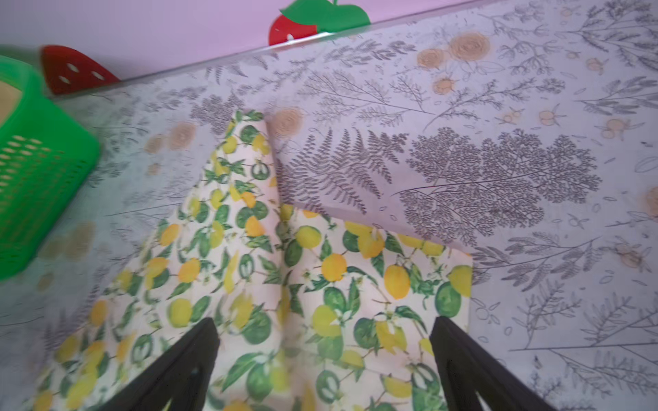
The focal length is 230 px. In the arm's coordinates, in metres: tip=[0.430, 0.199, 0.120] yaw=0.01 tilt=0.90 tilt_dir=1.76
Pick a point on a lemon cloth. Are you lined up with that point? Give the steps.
Lemon cloth: pixel (323, 294)
Going straight down, the gripper lands at: (354, 322)
Error right in the picture ~ -0.026 m
Error up in the picture ~ 0.019 m
Picture right, in the arm's axes = (cos(yaw), sin(yaw)) = (cos(0.01), sin(0.01)) = (1.000, 0.010)
Picture up, in the arm's axes = (-sin(yaw), cos(yaw)) = (-0.010, 1.000)
Move = error right * picture right + error up * picture up = -0.026 * (1.000, 0.010) + 0.019 * (-0.010, 1.000) = (-0.026, 0.019) m
New position = tip + move = (0.430, 0.199) + (-0.026, 0.019) = (0.404, 0.218) m
Length of the move = sqrt((-0.026)**2 + 0.019**2) = 0.032 m
Lined up (within 0.02 m)? 0.032 >= 0.02, so no
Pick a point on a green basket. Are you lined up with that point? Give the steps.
Green basket: pixel (53, 140)
Going straight down, the gripper lands at: (354, 322)
Error right in the picture ~ -0.345 m
Error up in the picture ~ 0.177 m
Picture right, in the arm's axes = (cos(yaw), sin(yaw)) = (cos(0.01), sin(0.01)) = (1.000, 0.010)
Picture up, in the arm's axes = (-sin(yaw), cos(yaw)) = (-0.010, 1.000)
Move = error right * picture right + error up * picture up = -0.345 * (1.000, 0.010) + 0.177 * (-0.010, 1.000) = (-0.347, 0.174) m
New position = tip + move = (0.430, 0.199) + (-0.347, 0.174) = (0.083, 0.373) m
Length of the move = sqrt((-0.347)**2 + 0.174**2) = 0.388 m
Lined up (within 0.02 m)? 0.388 >= 0.02, so no
